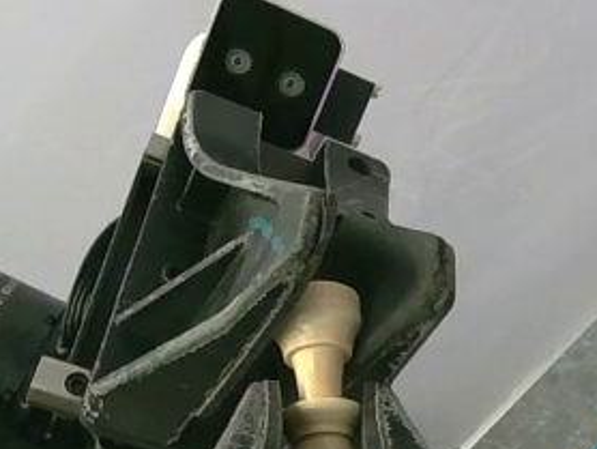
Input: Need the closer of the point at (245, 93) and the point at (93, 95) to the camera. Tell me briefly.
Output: Going with the point at (245, 93).
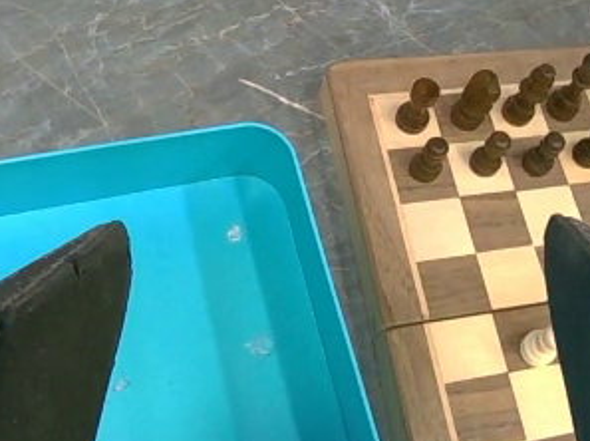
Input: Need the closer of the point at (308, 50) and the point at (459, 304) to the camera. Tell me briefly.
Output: Going with the point at (459, 304).
